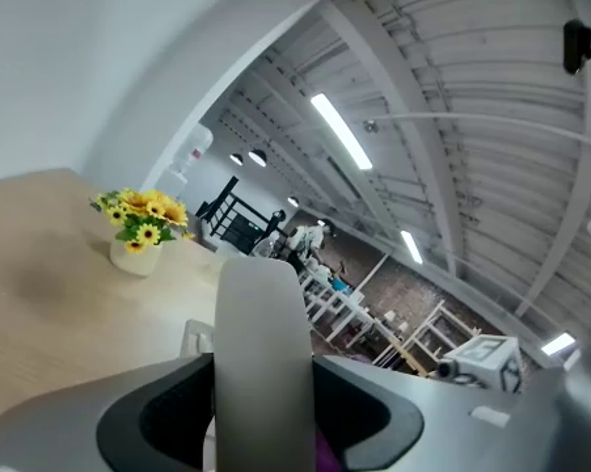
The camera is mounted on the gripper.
The pale handset at pixel (260,420) nearer to the lens than the spot at (305,105)?
yes

I want to know how far the spot at (275,353) is from the camera. In centimetres, please. Roughly is fine.
9

Compare the spot at (425,363) with the spot at (134,333): which one is closer to the camera?
spot at (134,333)

i need the depth for the spot at (296,434)
In centimetres, please. Roughly is fine.
7

Work out how far the spot at (253,308) is from the camera's viewpoint. In centimetres, please. Roughly is fine.
10

Kindly provide the distance between the spot at (253,308) and the pale handset at pixel (260,420). In centimetres, please. Roughly is fine.
6

Could you tell me how far apart the spot at (305,105) and the spot at (134,333) really are, in centimetres? Roughly is fine.
383

